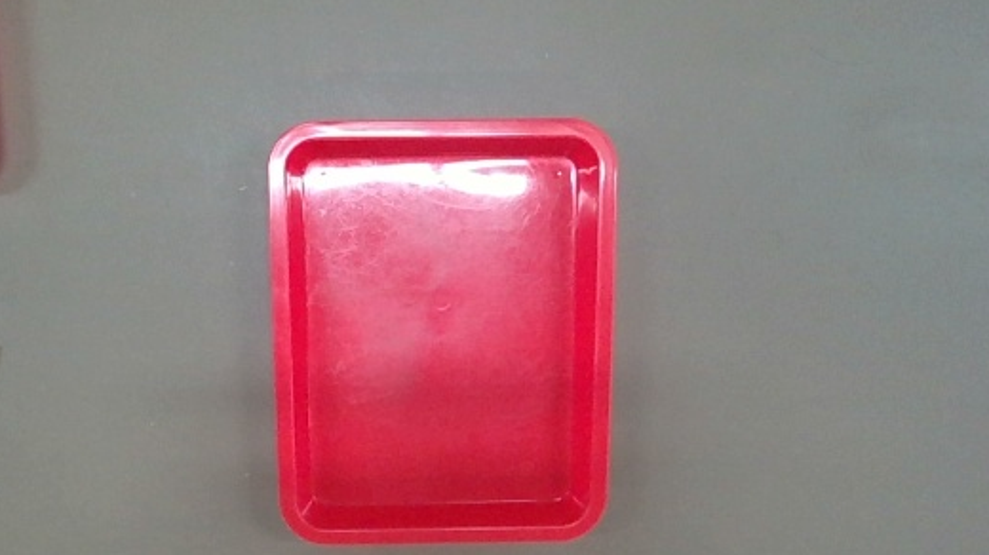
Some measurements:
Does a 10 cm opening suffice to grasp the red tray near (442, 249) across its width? no
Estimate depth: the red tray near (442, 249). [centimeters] 59
